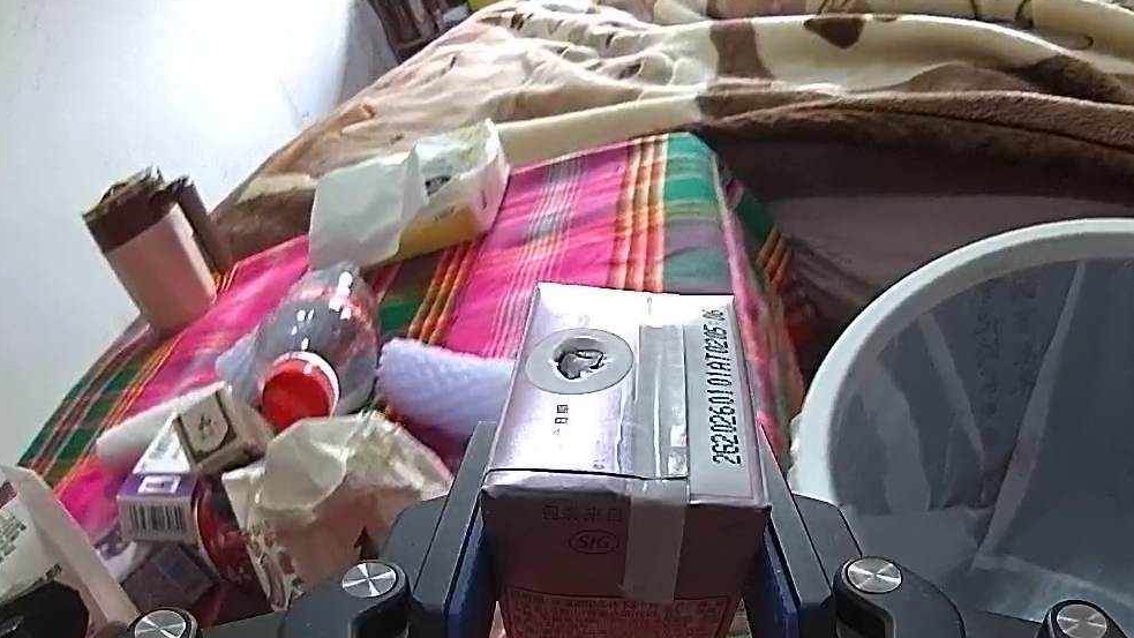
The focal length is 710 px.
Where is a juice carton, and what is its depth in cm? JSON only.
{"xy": [626, 496], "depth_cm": 8.4}
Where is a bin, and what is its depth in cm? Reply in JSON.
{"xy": [1105, 485], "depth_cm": 29.3}
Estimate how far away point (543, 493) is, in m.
0.09
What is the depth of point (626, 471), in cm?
8.7
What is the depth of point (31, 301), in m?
1.11
